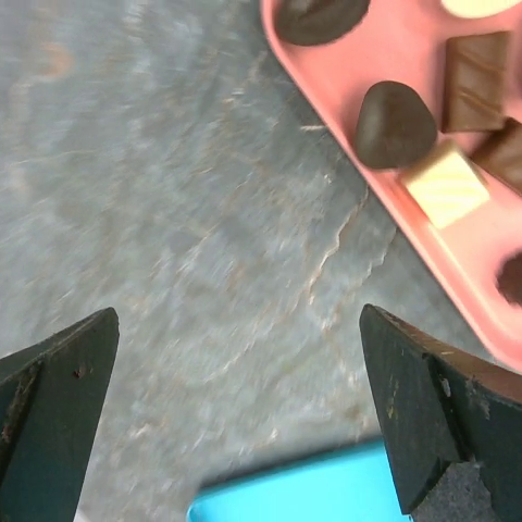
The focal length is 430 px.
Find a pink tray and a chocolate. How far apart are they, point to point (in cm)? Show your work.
Pink tray: at (397, 42), depth ≈ 17.0 cm
Chocolate: at (395, 129), depth ≈ 16.4 cm
Difference across the image ≈ 3.7 cm
Depth difference = 17.0 − 16.4 = 0.6 cm
Straight-line distance = √(difference across the image² + depth difference²) = √(3.7² + 0.6²) = 3.7 cm
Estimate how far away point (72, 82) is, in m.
0.223
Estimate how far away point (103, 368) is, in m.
0.134
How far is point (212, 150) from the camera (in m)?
0.213
